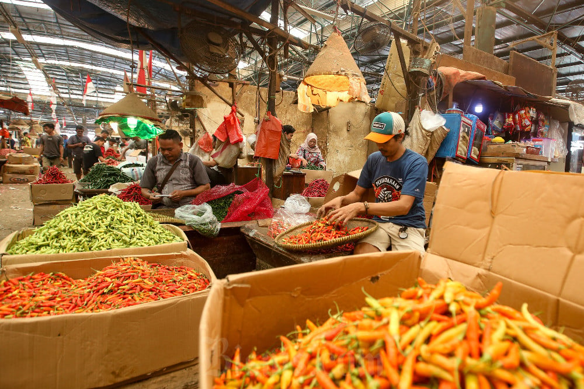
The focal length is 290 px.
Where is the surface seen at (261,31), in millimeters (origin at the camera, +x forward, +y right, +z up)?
(5000, -518, 2818)

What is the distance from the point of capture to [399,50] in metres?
5.30

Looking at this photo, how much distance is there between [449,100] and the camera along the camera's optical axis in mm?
6414

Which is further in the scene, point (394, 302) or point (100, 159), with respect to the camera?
point (100, 159)

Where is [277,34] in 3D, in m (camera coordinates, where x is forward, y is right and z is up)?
(4.88, -0.24, 2.70)

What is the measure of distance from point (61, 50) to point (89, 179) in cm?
1416

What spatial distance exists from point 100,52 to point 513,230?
18020 millimetres

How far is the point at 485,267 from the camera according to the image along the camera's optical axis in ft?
4.46

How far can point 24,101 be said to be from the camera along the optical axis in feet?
37.6

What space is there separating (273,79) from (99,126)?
30774 mm

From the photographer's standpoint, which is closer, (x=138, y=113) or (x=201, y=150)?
(x=138, y=113)

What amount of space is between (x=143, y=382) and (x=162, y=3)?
477 centimetres

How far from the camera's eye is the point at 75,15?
445 cm

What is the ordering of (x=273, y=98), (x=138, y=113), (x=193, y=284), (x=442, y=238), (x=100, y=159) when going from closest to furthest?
(x=442, y=238) < (x=193, y=284) < (x=138, y=113) < (x=273, y=98) < (x=100, y=159)

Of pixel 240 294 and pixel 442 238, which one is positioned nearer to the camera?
pixel 240 294

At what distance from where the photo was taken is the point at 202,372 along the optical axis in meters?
0.80

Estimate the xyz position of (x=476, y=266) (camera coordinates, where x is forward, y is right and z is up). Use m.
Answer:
(1.40, 0.89, -0.35)

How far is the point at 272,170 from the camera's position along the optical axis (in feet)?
18.7

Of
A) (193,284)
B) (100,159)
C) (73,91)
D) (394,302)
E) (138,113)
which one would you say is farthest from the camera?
(73,91)

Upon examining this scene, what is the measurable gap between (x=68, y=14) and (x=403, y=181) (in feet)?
17.9

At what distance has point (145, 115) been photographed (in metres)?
4.39

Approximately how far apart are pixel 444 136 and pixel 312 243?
4.40 metres

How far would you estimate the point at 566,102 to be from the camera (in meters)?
7.58
